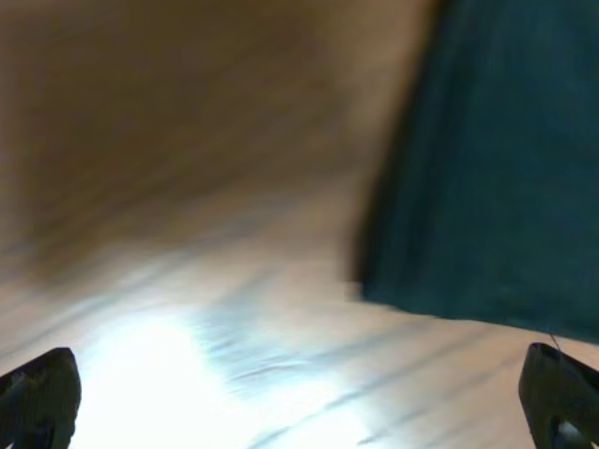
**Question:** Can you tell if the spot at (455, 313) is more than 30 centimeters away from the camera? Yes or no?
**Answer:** no

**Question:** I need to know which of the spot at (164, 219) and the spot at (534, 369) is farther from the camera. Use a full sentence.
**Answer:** As for the spot at (164, 219) and the spot at (534, 369), the farther away is the spot at (164, 219).

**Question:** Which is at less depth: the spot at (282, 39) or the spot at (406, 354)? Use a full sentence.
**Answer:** Of the spot at (282, 39) and the spot at (406, 354), the shallower in depth is the spot at (282, 39).

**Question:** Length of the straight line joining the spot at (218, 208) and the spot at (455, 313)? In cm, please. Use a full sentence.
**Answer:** The spot at (218, 208) and the spot at (455, 313) are 9.5 centimeters apart.

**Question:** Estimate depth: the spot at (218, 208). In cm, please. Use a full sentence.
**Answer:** The scene depth at the spot at (218, 208) is 14.4 centimeters.

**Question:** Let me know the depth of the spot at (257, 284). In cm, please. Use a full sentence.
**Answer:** Measured from the camera, the spot at (257, 284) is 15.0 centimeters away.

